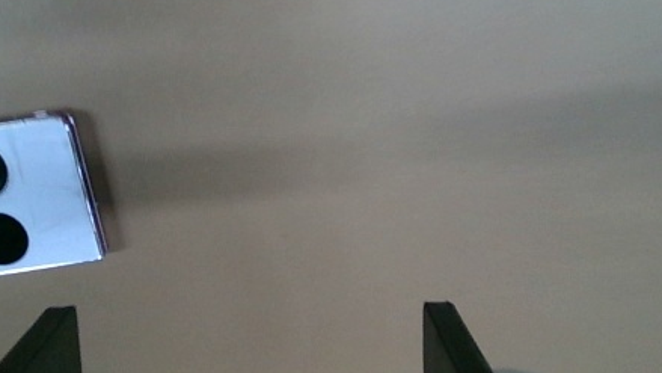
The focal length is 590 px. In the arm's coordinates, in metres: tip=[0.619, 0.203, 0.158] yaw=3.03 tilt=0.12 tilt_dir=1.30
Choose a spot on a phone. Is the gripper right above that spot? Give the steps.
Phone: at (17, 181)
Where the gripper would land: (272, 139)
Offset right in the picture: about -0.133 m
Offset up in the picture: about -0.015 m
Picture right, in the arm's axes = (cos(yaw), sin(yaw)) = (cos(3.03), sin(3.03)) = (-0.994, 0.111)
Picture up, in the arm's axes = (-sin(yaw), cos(yaw)) = (-0.111, -0.994)
Move = offset right * picture right + offset up * picture up = -0.133 * (-0.994, 0.111) + (-0.015) * (-0.111, -0.994) = (0.134, 0.000) m
Target = tip + move = (0.619, 0.203) + (0.134, 0.000) = (0.753, 0.203) m
Length of the move = sqrt(0.134^2 + 0.000^2) = 0.134 m
Lined up (within 0.02 m)? 0.134 >= 0.02, so no
